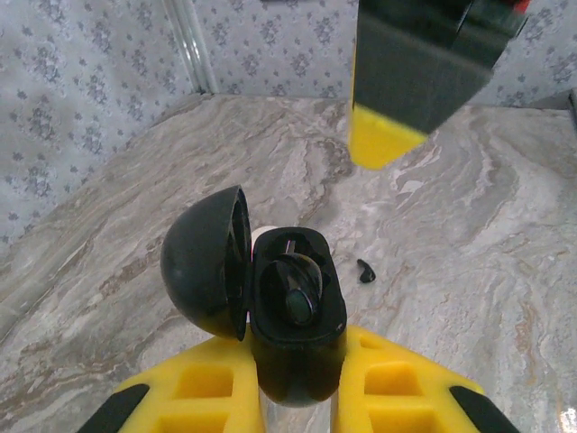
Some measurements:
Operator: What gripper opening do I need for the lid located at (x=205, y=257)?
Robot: approximately 20 millimeters
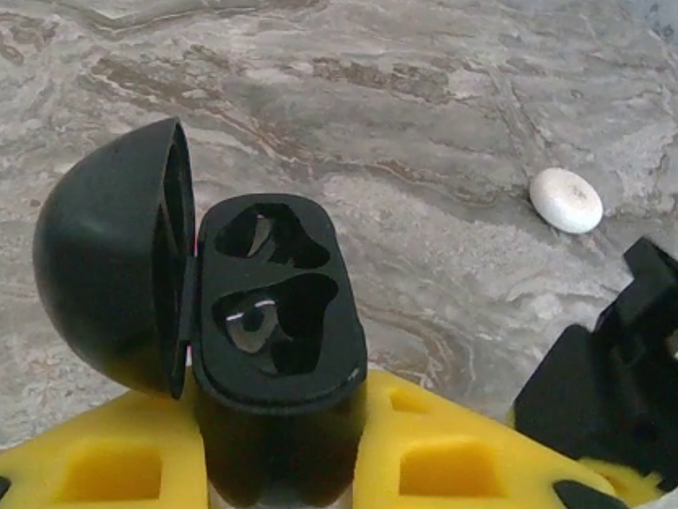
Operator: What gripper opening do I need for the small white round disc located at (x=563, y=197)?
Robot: approximately 48 millimeters
